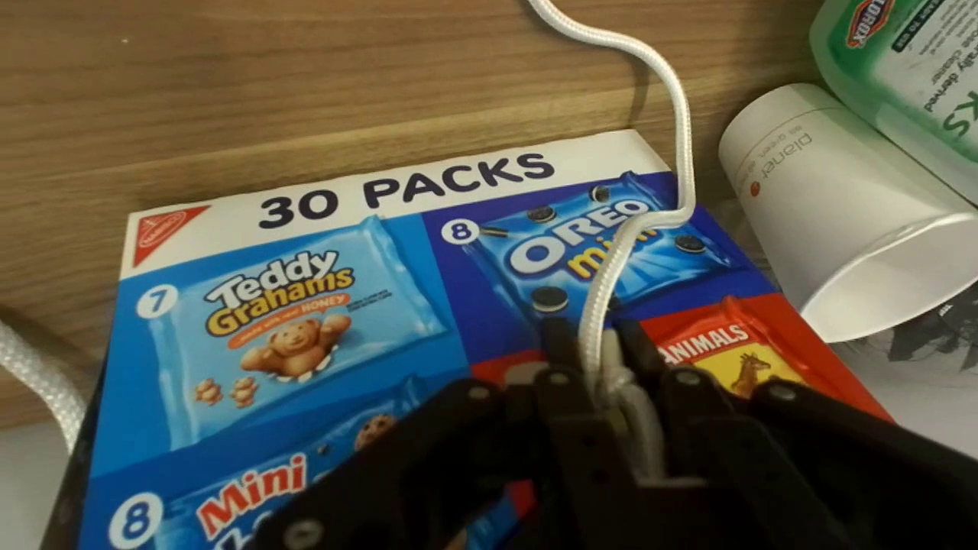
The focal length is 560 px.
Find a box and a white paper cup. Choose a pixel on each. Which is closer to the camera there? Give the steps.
Box: pixel (327, 295), depth ~ 19.3 cm
White paper cup: pixel (864, 228), depth ~ 21.5 cm
Comparison: 19.3 < 21.5
Closer: box
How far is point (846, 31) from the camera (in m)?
0.23
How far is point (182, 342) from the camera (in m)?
0.18
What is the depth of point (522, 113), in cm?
26.3
